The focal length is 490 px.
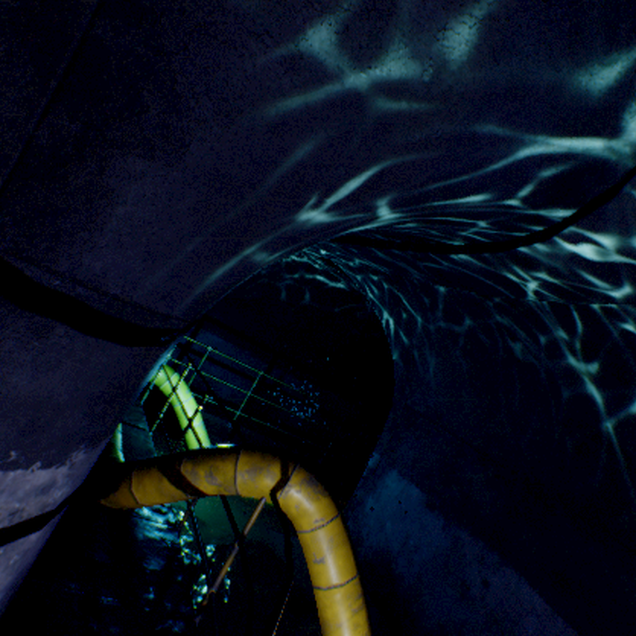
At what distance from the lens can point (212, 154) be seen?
1926 millimetres

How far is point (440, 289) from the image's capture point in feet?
20.3

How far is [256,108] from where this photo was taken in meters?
1.79

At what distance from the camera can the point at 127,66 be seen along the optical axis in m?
1.62

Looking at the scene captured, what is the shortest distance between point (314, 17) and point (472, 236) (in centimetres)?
263

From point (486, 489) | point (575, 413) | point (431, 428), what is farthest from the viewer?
point (431, 428)

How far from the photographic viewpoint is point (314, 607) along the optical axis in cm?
668

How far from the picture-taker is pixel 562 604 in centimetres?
463

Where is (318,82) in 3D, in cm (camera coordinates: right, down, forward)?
(1, -85, 173)

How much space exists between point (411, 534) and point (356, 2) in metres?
6.77

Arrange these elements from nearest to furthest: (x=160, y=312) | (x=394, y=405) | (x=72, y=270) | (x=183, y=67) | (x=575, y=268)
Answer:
1. (x=183, y=67)
2. (x=72, y=270)
3. (x=160, y=312)
4. (x=575, y=268)
5. (x=394, y=405)

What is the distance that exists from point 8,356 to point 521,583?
5.32 m

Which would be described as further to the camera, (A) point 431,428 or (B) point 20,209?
(A) point 431,428

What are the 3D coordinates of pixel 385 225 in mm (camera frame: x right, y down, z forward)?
(477, -645, 3364)

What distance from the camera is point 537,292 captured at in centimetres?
404

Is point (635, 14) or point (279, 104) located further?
point (279, 104)

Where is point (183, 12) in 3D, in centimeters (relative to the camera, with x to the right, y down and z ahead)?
(-42, -95, 151)

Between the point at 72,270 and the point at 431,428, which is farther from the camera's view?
the point at 431,428

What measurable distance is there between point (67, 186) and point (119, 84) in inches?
17.5

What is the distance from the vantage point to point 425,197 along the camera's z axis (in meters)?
2.68

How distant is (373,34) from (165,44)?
0.68m

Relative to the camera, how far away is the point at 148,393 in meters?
8.62

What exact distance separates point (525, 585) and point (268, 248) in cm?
465
